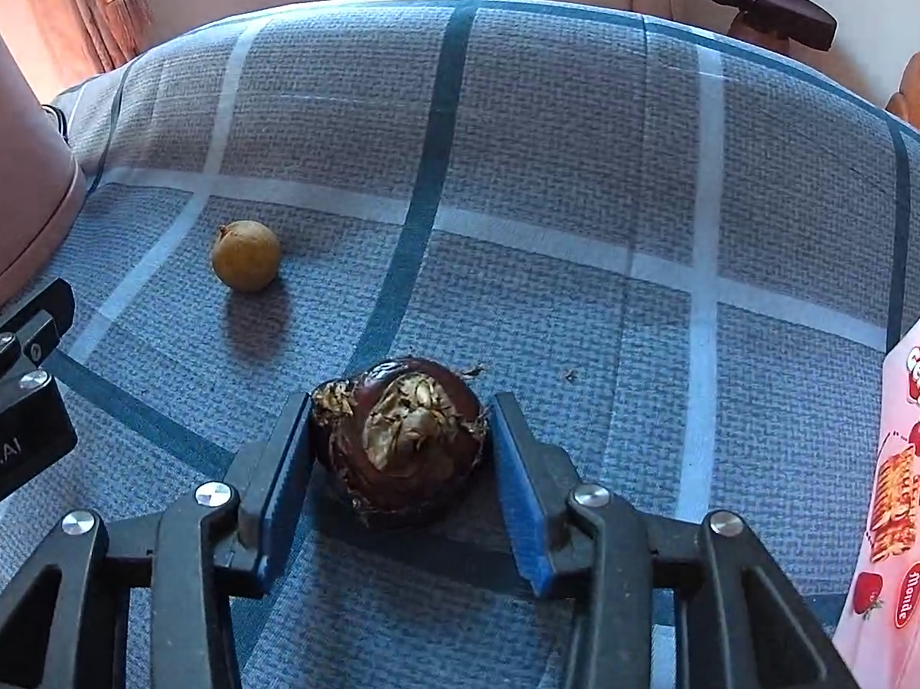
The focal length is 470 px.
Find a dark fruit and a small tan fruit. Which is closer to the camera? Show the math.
Dark fruit: pixel (402, 449), depth ~ 9.6 cm
Small tan fruit: pixel (245, 255), depth ~ 15.6 cm
Depths: 9.6 < 15.6
Closer to the camera: dark fruit
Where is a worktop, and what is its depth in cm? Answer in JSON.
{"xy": [546, 138], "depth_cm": 16.0}
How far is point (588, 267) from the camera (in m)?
0.148
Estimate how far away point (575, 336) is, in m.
0.138
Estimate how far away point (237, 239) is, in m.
0.155
